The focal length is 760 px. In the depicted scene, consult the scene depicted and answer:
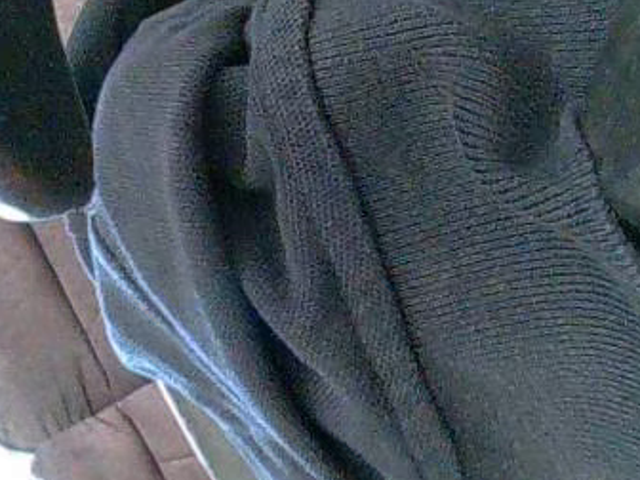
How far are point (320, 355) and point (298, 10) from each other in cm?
5.5

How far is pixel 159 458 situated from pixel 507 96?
0.86 metres

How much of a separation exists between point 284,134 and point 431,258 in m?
0.03

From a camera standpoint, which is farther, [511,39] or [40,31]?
[511,39]

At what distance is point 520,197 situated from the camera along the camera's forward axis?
10.2 cm

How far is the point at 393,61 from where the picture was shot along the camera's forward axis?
109 mm

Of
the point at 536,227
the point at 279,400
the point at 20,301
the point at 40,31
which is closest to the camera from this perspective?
the point at 40,31

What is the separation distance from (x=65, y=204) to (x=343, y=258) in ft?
0.14

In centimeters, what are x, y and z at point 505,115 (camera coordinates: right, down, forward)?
(2.5, -1.7, 10.3)

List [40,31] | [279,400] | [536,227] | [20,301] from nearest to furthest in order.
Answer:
[40,31] < [536,227] < [279,400] < [20,301]

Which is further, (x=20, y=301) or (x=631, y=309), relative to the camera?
(x=20, y=301)

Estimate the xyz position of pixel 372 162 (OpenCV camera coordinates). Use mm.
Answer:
(8, -12, 113)

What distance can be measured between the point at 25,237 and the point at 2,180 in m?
0.90

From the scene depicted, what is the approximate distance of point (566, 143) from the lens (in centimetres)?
9.7

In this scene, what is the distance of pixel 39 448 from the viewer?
0.93 m

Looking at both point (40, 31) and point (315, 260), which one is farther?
point (315, 260)

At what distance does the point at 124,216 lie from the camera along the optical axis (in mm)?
145

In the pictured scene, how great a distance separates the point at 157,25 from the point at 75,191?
0.07 m

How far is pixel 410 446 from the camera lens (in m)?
0.12

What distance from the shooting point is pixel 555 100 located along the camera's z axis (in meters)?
0.10

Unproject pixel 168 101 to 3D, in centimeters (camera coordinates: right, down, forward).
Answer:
(-2.6, -2.4, 12.9)

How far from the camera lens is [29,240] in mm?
927

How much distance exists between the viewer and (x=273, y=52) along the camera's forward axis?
11.8cm
